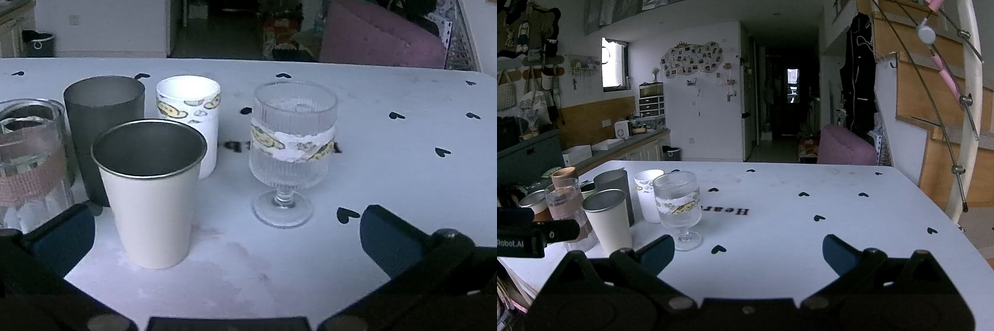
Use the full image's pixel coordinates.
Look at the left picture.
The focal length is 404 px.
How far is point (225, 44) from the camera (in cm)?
341.0
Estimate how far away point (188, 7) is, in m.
4.063
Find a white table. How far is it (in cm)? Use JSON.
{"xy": [417, 151], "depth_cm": 47.3}
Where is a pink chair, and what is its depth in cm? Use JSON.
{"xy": [380, 39], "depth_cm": 112.1}
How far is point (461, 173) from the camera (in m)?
0.425
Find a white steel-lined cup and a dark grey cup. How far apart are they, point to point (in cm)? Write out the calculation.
White steel-lined cup: pixel (150, 196), depth ≈ 25.2 cm
Dark grey cup: pixel (101, 119), depth ≈ 31.3 cm
Gap across the image ≈ 7.1 cm
Depth gap = 31.3 − 25.2 = 6.1 cm
Straight-line distance = √(gap across the image² + depth gap²) = √(7.1² + 6.1²) = 9.4 cm
